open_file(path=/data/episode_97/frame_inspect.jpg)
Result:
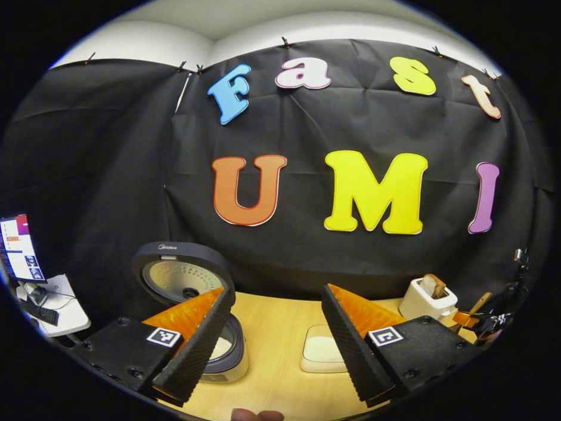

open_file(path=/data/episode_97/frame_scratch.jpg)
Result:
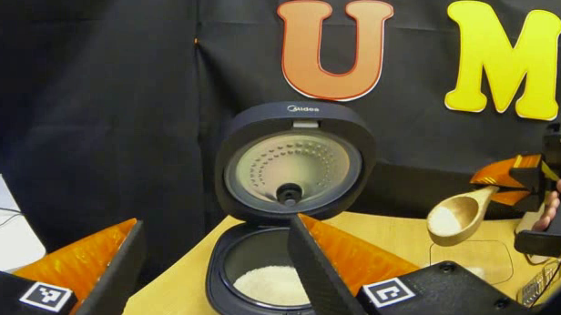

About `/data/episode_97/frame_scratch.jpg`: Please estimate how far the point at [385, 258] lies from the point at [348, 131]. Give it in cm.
About 25.1 centimetres.
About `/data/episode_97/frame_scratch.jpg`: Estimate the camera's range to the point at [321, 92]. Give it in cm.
About 73.8 centimetres.
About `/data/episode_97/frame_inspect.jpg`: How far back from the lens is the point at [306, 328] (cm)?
About 49.6 centimetres.
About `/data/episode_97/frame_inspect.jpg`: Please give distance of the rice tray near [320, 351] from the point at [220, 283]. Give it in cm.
About 32.7 centimetres.
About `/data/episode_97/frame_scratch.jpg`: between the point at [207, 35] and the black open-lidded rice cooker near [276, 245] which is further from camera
The point at [207, 35].
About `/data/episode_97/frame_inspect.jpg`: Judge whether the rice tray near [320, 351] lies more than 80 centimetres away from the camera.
Nope.
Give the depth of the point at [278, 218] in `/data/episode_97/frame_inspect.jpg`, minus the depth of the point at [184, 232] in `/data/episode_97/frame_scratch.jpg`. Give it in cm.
-36.7 centimetres.
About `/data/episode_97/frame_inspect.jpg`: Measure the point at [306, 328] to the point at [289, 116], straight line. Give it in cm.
About 82.4 centimetres.
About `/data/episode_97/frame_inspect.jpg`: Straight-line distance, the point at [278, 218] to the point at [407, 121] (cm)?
About 57.9 centimetres.
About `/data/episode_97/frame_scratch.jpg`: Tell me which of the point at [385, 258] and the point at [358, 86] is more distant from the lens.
The point at [358, 86].
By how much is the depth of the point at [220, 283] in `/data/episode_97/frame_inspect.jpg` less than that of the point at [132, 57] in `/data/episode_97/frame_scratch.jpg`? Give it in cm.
35.6 centimetres.
